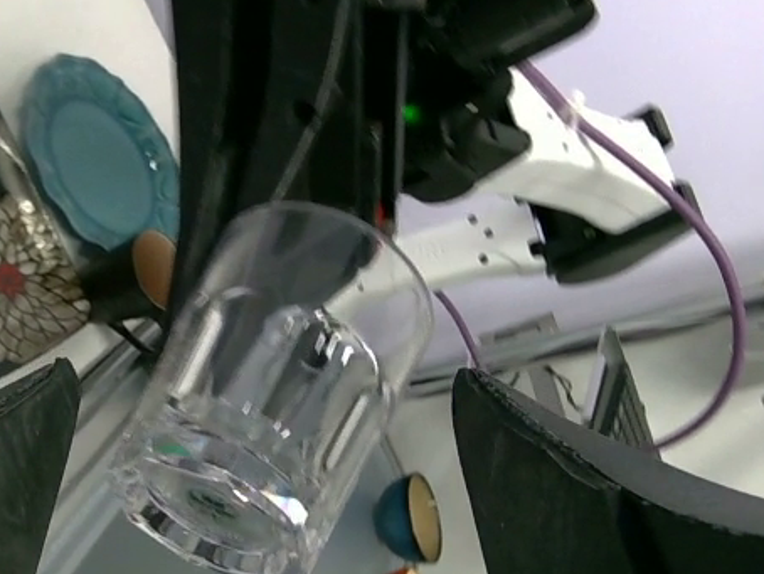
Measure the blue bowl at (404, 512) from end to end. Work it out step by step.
Real span ≈ 11.1 cm
Opposite edges: (408, 475), (408, 561)
Span in the image = 561 - 475 = 86 px
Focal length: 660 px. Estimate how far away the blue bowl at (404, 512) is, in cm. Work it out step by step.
Depth = focal length × real span / span in the image = 660 × 11.1 / 86 = 85.2 cm
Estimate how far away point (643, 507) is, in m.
0.072
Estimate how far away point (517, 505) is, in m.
0.106
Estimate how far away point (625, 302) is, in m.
0.847
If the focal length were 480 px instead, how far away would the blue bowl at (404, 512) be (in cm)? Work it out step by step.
Depth = focal length × real span / span in the image = 480 × 11.1 / 86 = 62.0 cm
